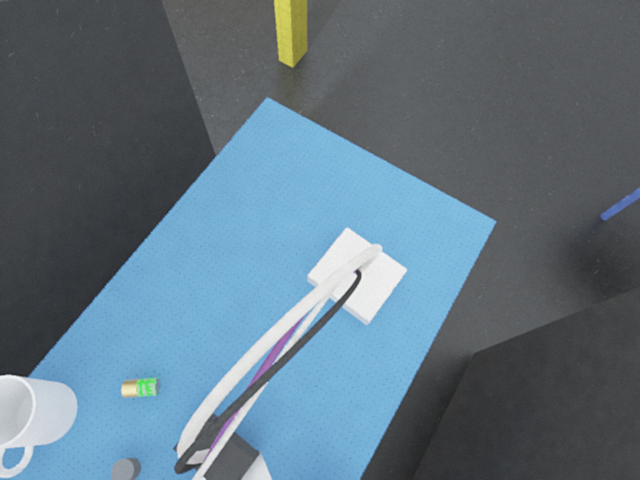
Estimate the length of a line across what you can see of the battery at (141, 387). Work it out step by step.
Actual span ≈ 5.6 cm
Edges: (122, 389), (159, 386)
Span in the image = √((159 − 122)² + (389 − 386)²) = 37 px
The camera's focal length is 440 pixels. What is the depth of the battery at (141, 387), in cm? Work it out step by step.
Depth = focal length × actual span / span in the image = 440 × 5.6 / 37 = 66.6 cm
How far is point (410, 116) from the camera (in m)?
1.892
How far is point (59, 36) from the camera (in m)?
0.719
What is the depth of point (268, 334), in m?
0.448
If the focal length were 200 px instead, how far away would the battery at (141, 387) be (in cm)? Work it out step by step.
Depth = focal length × actual span / span in the image = 200 × 5.6 / 37 = 30.3 cm
